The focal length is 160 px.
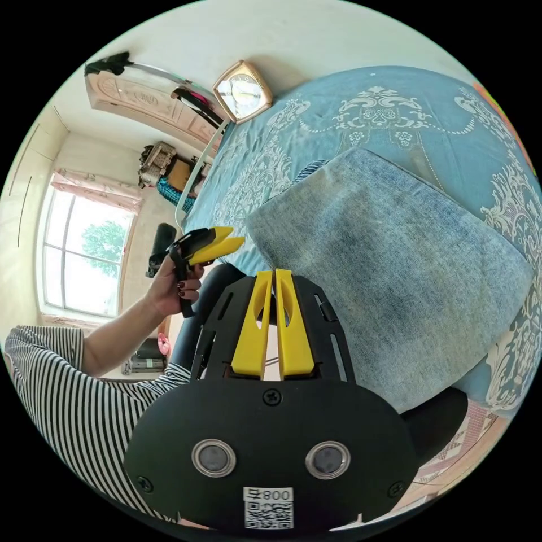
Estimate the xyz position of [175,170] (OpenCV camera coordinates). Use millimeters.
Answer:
(-1491, -1602, 1818)

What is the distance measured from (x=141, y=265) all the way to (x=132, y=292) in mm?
609

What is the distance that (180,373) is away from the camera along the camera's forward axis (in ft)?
1.123

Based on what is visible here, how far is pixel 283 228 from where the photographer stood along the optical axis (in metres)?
0.236

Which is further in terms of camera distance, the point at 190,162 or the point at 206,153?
the point at 190,162

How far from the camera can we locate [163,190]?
200.8 centimetres

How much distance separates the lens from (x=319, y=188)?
22.8 centimetres

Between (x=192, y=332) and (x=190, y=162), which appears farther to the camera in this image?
(x=190, y=162)

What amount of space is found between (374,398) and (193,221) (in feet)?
3.427

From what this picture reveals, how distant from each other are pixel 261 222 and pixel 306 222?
0.074 metres

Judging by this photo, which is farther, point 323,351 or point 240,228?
point 240,228

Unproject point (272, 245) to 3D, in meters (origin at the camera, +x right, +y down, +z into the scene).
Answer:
(0.000, -0.045, 0.236)

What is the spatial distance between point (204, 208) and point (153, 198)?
2.613 meters

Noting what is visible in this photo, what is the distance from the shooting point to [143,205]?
2187 mm

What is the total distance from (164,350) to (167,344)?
217 millimetres

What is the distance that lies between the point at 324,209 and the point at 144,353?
4214 mm

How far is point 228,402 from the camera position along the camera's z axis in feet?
0.137

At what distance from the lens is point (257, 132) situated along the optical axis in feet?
2.028

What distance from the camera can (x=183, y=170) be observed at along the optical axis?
6.274 feet

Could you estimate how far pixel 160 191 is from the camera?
210.0cm

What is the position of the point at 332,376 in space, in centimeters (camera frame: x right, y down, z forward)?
(2.4, 4.1, 5.5)

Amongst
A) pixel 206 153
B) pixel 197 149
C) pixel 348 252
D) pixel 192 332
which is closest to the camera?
pixel 348 252

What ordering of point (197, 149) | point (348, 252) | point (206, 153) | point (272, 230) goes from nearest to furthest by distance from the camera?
point (348, 252)
point (272, 230)
point (206, 153)
point (197, 149)
